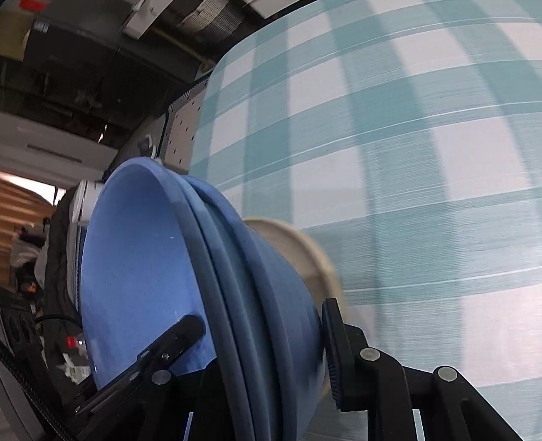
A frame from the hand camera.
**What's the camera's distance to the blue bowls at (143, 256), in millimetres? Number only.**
159

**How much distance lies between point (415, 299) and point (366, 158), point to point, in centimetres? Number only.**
14.7

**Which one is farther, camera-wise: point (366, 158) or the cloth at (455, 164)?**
point (366, 158)

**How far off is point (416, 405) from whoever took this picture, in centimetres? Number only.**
5.5

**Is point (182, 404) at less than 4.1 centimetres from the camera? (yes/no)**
no

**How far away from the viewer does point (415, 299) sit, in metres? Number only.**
0.186

